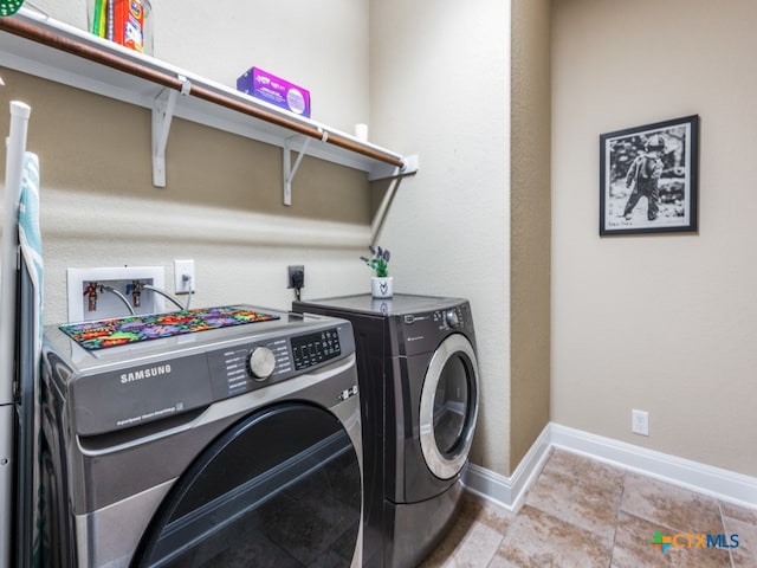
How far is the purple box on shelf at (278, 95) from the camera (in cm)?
138.2
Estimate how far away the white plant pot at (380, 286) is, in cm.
165.1
